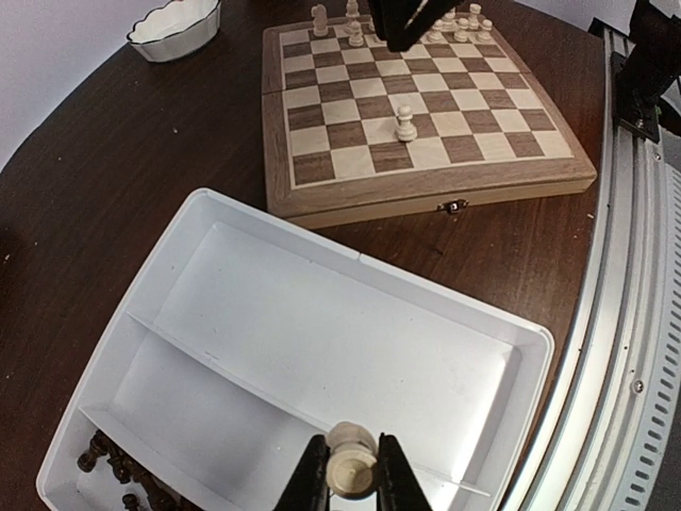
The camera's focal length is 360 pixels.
**Question:** Checking: how far is the spot at (549, 390) from my camera right now?
**Answer:** 21.8 centimeters.

**Question:** Checking: how far is the spot at (458, 318) from my camera right now?
**Answer:** 23.0 centimeters.

**Question:** Checking: how far is the spot at (236, 447) from my camera right now?
**Answer:** 20.8 centimeters.

**Question:** Checking: how far is the spot at (641, 89) from my camera right now?
**Answer:** 32.1 centimeters.

**Question:** Checking: how far is the spot at (244, 194) from my camera right now?
**Answer:** 29.1 centimeters.

